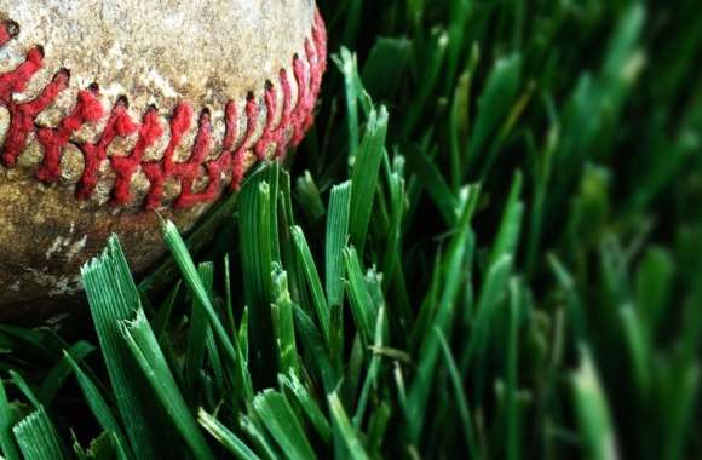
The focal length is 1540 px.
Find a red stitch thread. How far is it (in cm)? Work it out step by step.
Position in the image: (102, 145)
Edges: (78, 196), (126, 102)
Size in the image = sqrt((126 - 78)**2 + (196 - 102)**2) = 106 px
Physical size ~ 1.1 cm
Distance = focal length * physical size / size in the image = 1540 * 1.1 / 106 = 16.0 cm
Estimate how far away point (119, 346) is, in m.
0.17
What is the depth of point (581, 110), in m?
0.23
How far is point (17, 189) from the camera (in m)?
0.16
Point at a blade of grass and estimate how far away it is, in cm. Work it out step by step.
Position in the image: (202, 297)
Edges: (165, 223), (249, 397)
Size in the image = sqrt((249 - 165)**2 + (397 - 223)**2) = 193 px
Physical size ~ 2.1 cm
Distance = focal length * physical size / size in the image = 1540 * 2.1 / 193 = 16.8 cm
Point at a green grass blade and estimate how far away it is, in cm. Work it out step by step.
Position in the image: (441, 322)
Edges: (409, 438), (475, 194)
Size in the image = sqrt((475 - 409)**2 + (438 - 194)**2) = 253 px
Physical size ~ 3.0 cm
Distance = focal length * physical size / size in the image = 1540 * 3.0 / 253 = 18.3 cm
